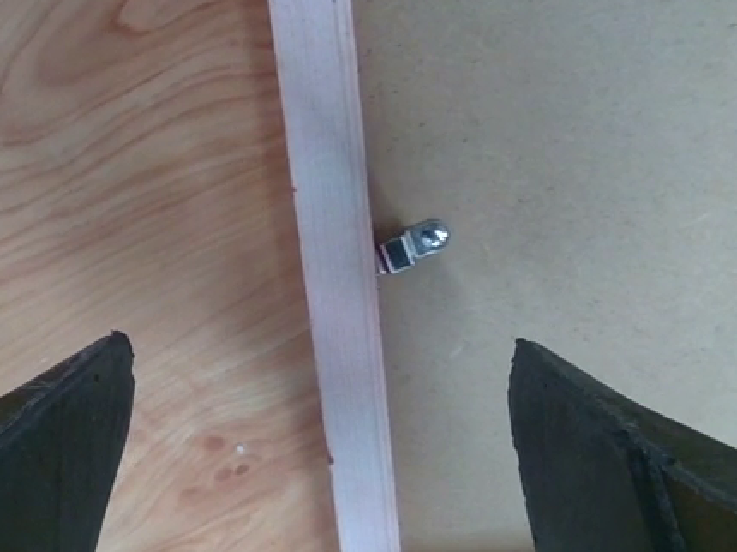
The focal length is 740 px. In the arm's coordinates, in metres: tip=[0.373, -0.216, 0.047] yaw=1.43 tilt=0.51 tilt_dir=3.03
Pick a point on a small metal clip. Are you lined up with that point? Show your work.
Small metal clip: at (420, 242)
Going straight down, the gripper lands at: (320, 299)
Offset right in the picture ≈ 0.022 m
Offset up in the picture ≈ 0.013 m
Picture right, in the arm's axes = (cos(yaw), sin(yaw)) = (cos(1.43), sin(1.43)) = (0.140, 0.990)
Picture up, in the arm's axes = (-sin(yaw), cos(yaw)) = (-0.990, 0.140)
Move = offset right × picture right + offset up × picture up = 0.022 × (0.140, 0.990) + 0.013 × (-0.990, 0.140) = (-0.010, 0.024) m
Goal = tip + move = (0.373, -0.216) + (-0.010, 0.024) = (0.363, -0.192) m
Length of the move = √((-0.010)² + 0.024²) = 0.026 m
Lined up (within 0.02 m)? 0.026 ≥ 0.02, so no
